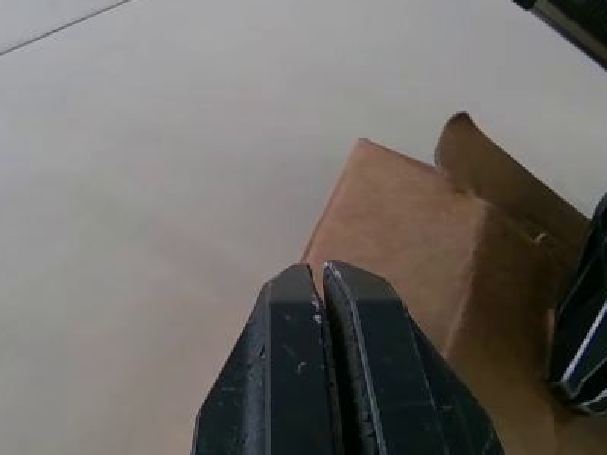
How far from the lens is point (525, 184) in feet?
0.45

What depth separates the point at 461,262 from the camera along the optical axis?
0.12 m

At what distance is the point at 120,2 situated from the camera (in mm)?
266

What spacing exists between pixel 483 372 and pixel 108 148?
149 millimetres

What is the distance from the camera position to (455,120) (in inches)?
5.69

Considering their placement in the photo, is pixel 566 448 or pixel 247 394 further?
pixel 566 448

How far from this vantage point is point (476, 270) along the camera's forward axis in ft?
0.38

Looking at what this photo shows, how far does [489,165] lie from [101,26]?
0.607ft

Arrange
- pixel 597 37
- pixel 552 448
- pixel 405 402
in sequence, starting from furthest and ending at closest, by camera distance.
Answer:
pixel 597 37 > pixel 552 448 > pixel 405 402

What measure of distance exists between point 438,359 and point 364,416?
1.4 cm

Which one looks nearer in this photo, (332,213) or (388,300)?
(388,300)

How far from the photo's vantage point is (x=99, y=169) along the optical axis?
196mm

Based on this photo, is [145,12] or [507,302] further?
[145,12]

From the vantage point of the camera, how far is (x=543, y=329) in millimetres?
114

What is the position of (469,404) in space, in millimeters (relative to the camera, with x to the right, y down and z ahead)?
(18, 19, 67)

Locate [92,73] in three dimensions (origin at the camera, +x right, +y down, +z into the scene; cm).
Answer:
(-8.1, -5.9, 22.7)

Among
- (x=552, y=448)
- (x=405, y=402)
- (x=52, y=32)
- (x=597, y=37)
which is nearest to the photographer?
(x=405, y=402)

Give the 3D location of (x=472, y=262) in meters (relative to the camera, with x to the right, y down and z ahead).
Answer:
(0.032, 0.007, 0.115)

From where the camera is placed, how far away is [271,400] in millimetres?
62

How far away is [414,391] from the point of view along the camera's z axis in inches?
2.53

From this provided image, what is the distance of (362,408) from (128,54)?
215mm

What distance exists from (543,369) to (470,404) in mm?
48
